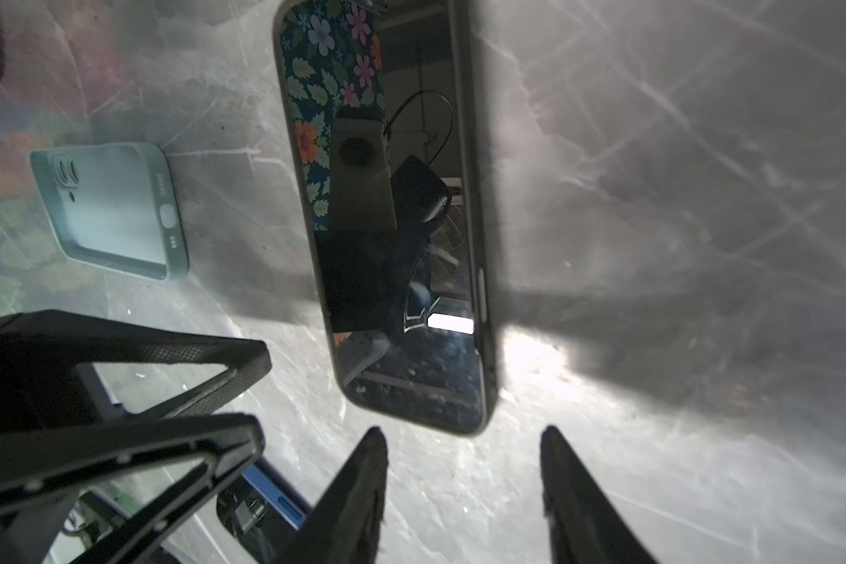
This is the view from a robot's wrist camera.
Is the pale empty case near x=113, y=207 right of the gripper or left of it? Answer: Left.
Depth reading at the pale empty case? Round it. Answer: 22 centimeters.
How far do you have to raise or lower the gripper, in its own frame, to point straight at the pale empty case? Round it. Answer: Up: 1 centimeter.
